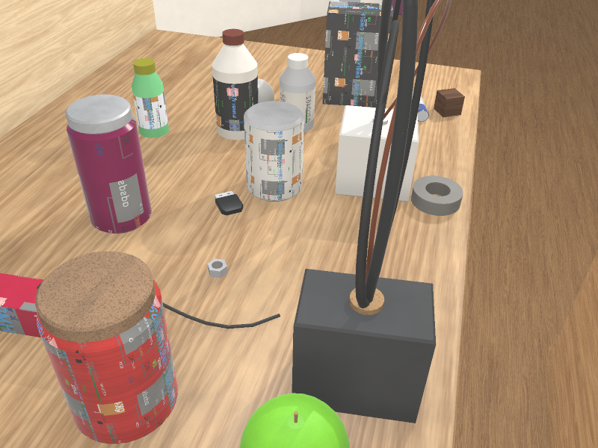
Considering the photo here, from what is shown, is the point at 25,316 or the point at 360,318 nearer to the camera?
the point at 360,318

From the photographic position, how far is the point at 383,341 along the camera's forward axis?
428 mm

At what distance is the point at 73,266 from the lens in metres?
0.43

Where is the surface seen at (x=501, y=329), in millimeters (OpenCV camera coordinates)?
(573, 300, 1613)

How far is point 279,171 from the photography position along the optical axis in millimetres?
705

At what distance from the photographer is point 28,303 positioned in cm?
53.6

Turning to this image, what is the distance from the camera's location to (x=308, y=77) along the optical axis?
2.750 feet

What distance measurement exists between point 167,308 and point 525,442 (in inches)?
43.06

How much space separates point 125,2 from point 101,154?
0.62 m

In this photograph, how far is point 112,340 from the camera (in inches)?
15.54

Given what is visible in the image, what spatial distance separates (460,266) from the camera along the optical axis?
0.65 metres

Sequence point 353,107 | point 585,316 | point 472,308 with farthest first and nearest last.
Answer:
point 472,308, point 585,316, point 353,107

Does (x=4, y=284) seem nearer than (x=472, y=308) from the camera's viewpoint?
Yes

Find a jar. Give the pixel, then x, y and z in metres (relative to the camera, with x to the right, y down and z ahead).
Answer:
(108, 345), at (-0.132, 0.084, 0.393)

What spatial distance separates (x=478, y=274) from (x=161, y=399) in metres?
1.49

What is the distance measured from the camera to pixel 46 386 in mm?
509

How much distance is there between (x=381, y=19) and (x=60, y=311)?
0.37 m

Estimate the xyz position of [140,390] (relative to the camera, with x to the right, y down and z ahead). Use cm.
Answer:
(-12.1, 12.7, 43.4)
